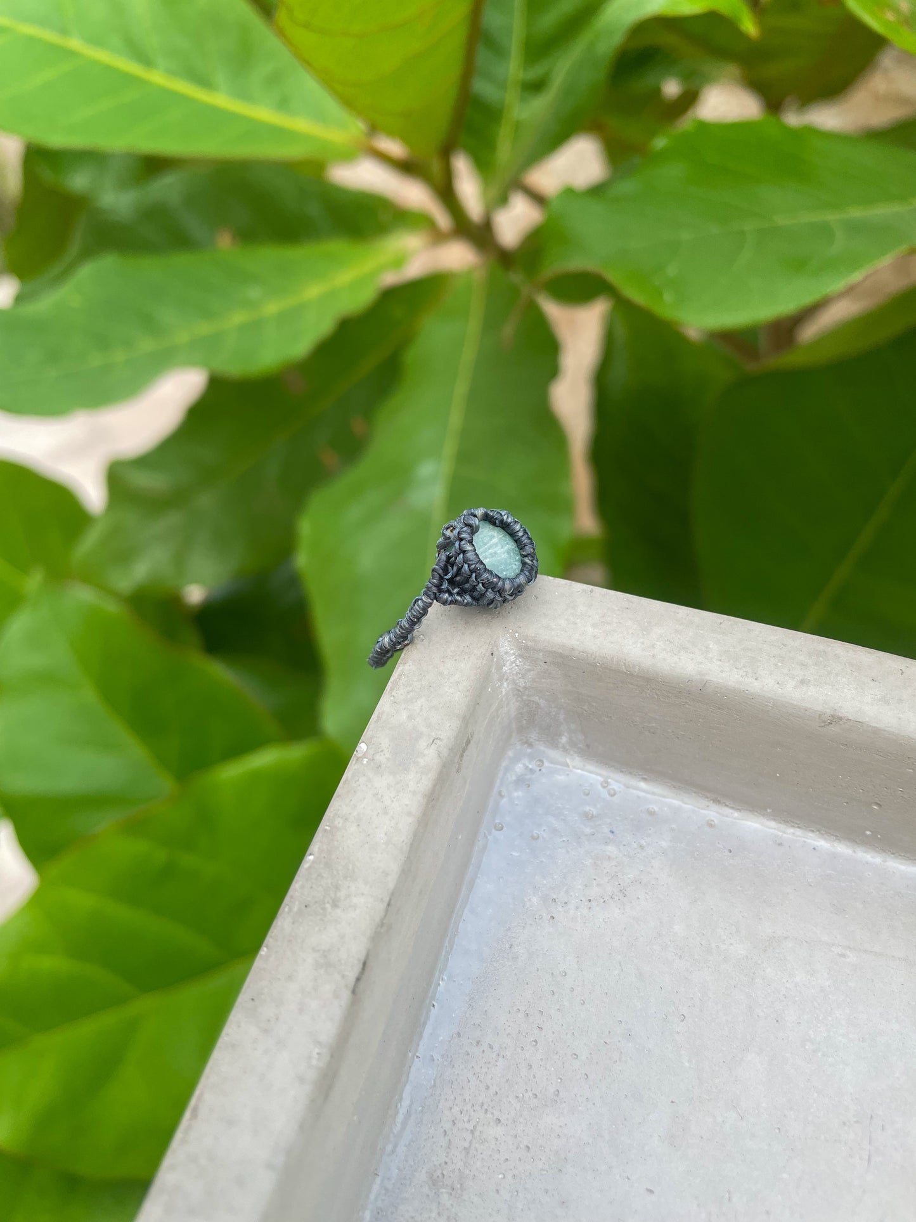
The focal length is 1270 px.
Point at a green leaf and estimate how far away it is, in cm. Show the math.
Location: (435, 477)
Opposite edges: (325, 722), (530, 308)
Apparent span = sqrt((530 - 325)**2 + (722 - 308)**2) = 462 px
True span ~ 13.0 cm
Distance = focal length * true span / apparent span = 1270 * 13.0 / 462 = 35.7 cm
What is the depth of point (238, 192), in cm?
41.5
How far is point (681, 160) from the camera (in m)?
0.314
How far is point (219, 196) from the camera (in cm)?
41.6
